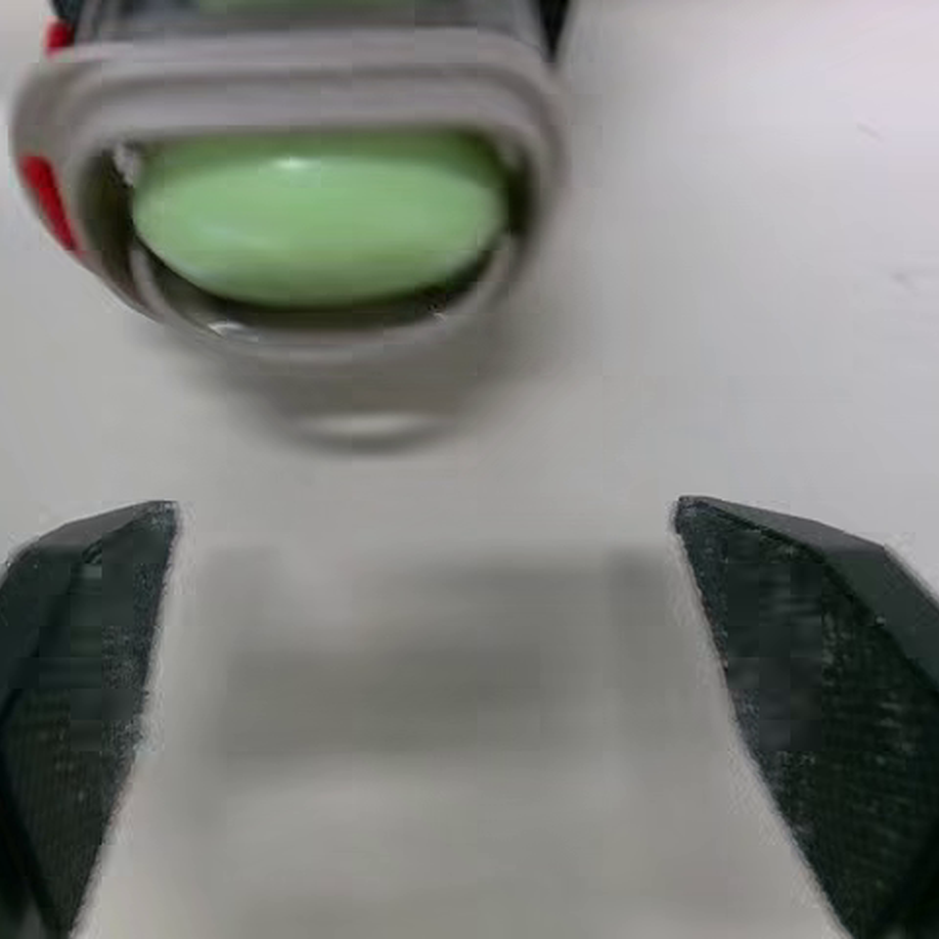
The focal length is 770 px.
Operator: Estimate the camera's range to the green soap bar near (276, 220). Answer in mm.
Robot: 86mm
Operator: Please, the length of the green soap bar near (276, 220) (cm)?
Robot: 4.4cm
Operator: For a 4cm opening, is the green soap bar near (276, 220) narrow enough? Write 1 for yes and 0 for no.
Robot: 1
